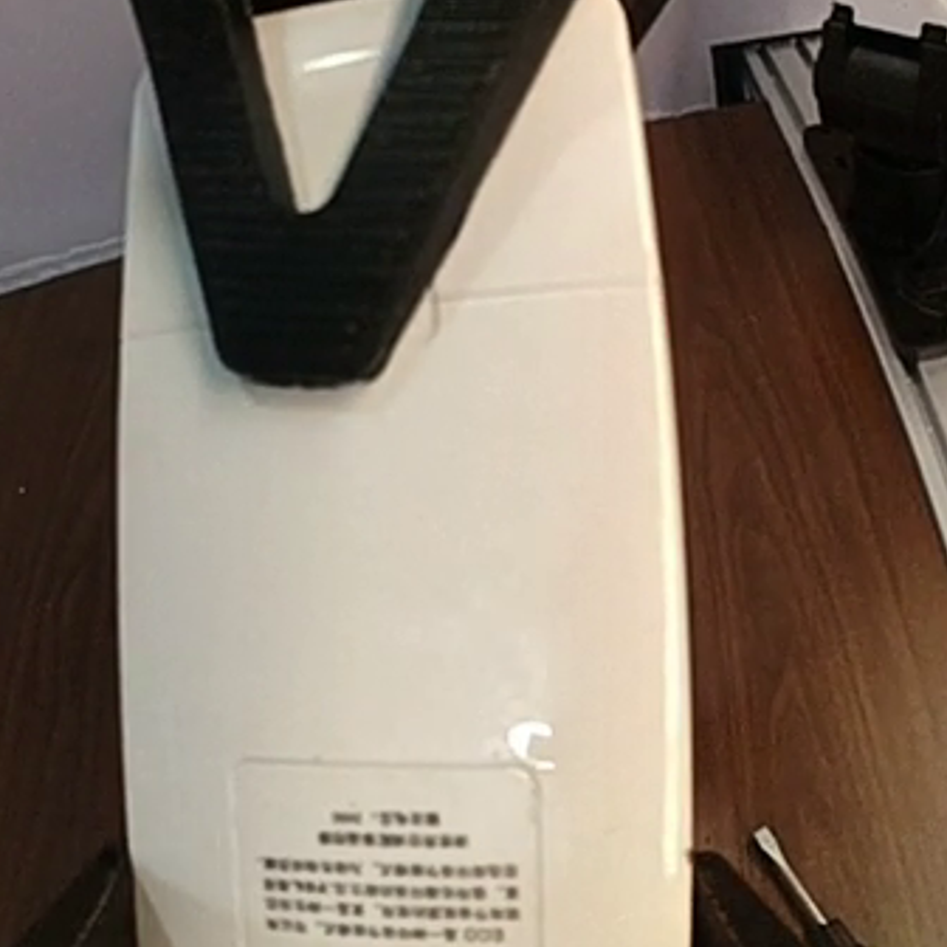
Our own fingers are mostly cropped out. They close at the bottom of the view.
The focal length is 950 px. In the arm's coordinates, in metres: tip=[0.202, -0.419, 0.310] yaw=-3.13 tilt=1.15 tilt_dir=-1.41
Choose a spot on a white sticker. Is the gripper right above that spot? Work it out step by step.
White sticker: pixel (384, 892)
Spot straight below the gripper: (412, 903)
Gap right in the image ≈ 0.004 m
Gap up in the image ≈ -0.003 m
Image right, in the arm's axes = (cos(yaw), sin(yaw)) = (cos(-3.13), sin(-3.13)) = (-1.000, -0.012)
Image up, in the arm's axes = (-sin(yaw), cos(yaw)) = (0.012, -1.000)
Move = gap right × image right + gap up × image up = 0.004 × (-1.000, -0.012) + (-0.003) × (0.012, -1.000) = (-0.004, 0.003) m
Target = tip + move = (0.202, -0.419) + (-0.004, 0.003) = (0.198, -0.416) m
Length of the move = √((-0.004)² + 0.003²) = 0.005 m
Lined up (within 0.02 m)? 0.005 < 0.02, so yes
